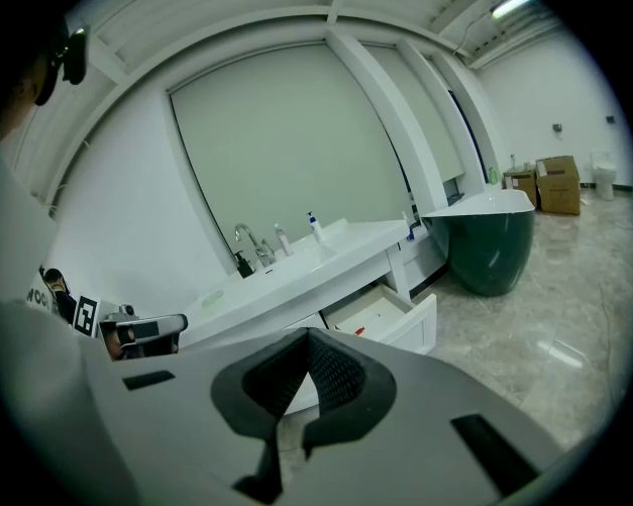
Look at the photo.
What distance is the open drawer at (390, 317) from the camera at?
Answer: 45.6 cm
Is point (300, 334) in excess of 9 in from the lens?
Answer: no
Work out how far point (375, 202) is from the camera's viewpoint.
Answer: 110.0 cm
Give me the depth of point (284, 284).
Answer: 37.1 cm
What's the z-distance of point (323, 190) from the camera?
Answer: 100.6 cm
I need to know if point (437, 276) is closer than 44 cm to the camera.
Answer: no
